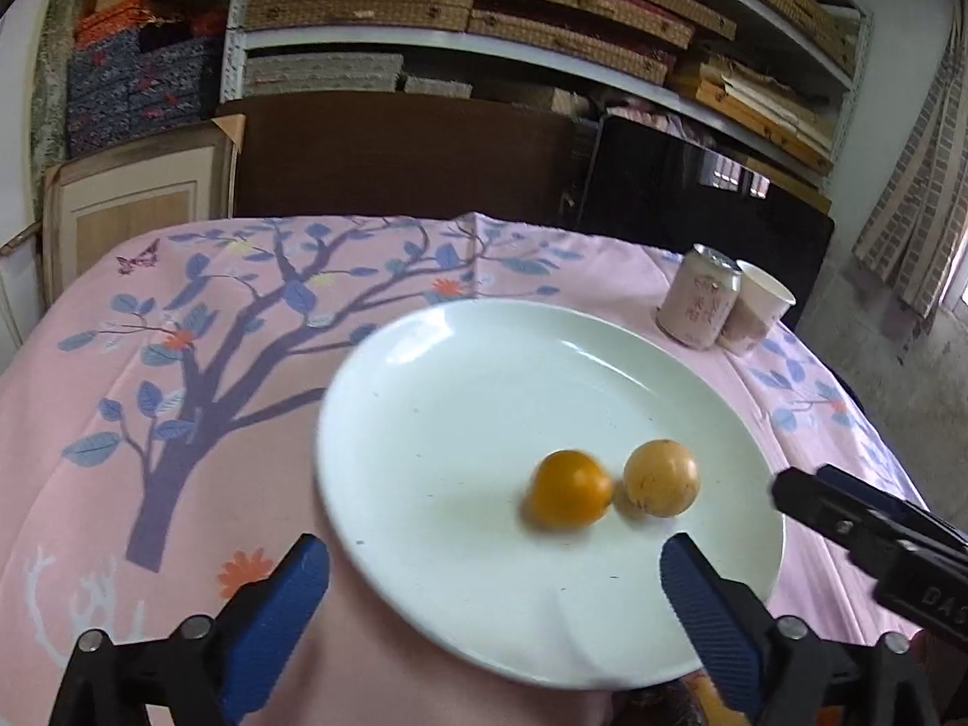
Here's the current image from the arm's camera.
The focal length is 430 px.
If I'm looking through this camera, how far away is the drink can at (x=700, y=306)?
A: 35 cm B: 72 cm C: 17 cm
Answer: A
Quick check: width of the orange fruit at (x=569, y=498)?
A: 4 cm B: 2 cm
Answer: A
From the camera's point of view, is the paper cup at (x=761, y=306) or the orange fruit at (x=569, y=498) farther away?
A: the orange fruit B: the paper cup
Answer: B
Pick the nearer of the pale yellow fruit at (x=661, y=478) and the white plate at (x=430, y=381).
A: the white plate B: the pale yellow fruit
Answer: B
